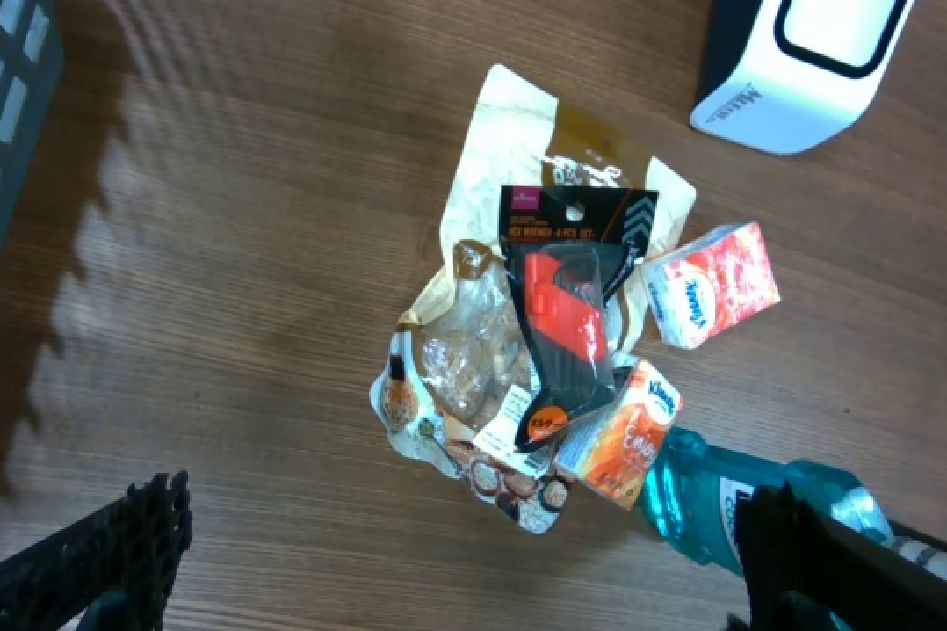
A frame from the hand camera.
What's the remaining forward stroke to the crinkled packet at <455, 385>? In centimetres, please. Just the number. 17.6
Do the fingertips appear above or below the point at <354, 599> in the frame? Above
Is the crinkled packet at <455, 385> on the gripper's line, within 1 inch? No
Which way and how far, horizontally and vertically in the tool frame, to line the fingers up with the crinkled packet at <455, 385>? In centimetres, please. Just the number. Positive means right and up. -0.2, -8.7
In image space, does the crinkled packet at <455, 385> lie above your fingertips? Yes
